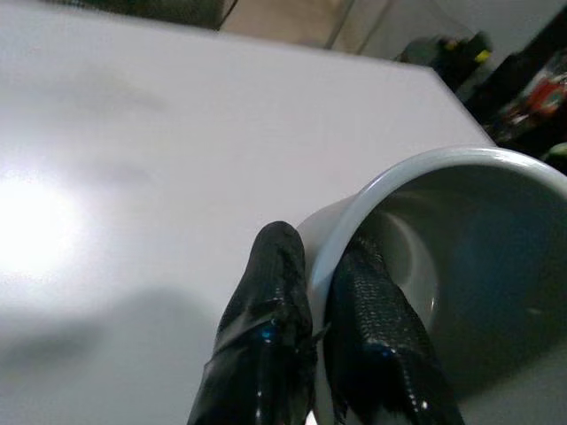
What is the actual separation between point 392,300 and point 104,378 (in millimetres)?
185

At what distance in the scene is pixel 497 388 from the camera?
111 mm

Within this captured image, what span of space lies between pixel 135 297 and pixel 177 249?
1.65 inches

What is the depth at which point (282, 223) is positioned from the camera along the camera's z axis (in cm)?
8.7

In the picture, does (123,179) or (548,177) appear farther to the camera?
(123,179)

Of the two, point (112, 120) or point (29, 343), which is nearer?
point (29, 343)

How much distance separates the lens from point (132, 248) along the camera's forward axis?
23.4 cm

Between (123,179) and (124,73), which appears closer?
(123,179)

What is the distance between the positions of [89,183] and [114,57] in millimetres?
151

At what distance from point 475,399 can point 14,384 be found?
0.20 m

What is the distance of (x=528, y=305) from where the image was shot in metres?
0.11

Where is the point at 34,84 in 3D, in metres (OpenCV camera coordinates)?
(-0.196, -0.098, 0.282)

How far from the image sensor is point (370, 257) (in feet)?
0.23

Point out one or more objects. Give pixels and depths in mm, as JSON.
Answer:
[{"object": "bowl", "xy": [461, 240], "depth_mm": 127}]

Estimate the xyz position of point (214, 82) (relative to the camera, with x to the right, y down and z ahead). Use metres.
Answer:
(-0.069, -0.128, 0.366)

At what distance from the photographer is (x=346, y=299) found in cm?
6.4

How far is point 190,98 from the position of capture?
1.114 ft

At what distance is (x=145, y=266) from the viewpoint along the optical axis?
0.23 m
